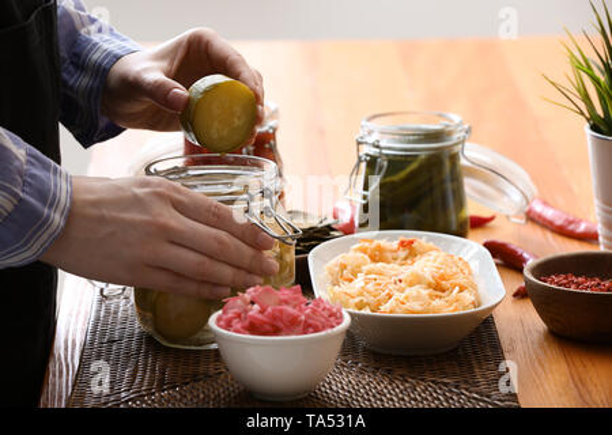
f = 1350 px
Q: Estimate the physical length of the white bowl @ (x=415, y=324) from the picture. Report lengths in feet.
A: I'd put the white bowl @ (x=415, y=324) at 0.6 feet.
